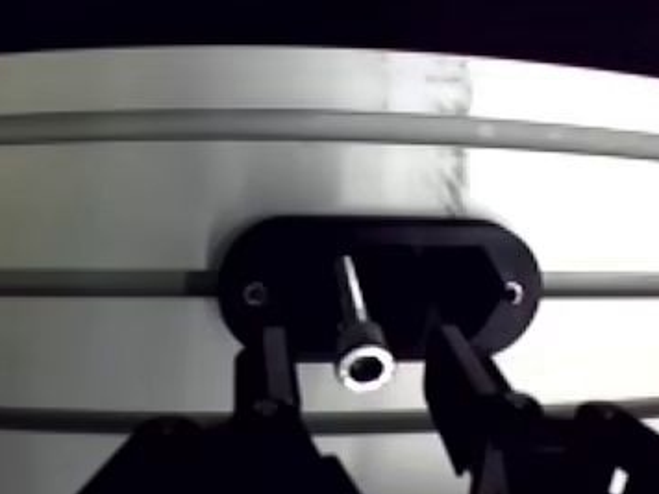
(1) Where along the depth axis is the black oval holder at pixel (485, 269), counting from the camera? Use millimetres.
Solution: approximately 221 mm
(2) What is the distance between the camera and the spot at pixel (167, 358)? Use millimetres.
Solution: approximately 225 mm
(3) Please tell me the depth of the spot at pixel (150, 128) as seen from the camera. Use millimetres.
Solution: approximately 213 mm
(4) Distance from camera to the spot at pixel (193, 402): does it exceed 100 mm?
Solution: yes
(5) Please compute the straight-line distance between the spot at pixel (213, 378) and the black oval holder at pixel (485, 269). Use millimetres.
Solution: approximately 95 mm
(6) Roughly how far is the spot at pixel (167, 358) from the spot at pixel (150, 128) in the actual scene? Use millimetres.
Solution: approximately 74 mm
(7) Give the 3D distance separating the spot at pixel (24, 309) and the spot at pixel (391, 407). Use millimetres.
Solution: approximately 128 mm
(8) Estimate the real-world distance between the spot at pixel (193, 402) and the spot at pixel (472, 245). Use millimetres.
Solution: approximately 105 mm
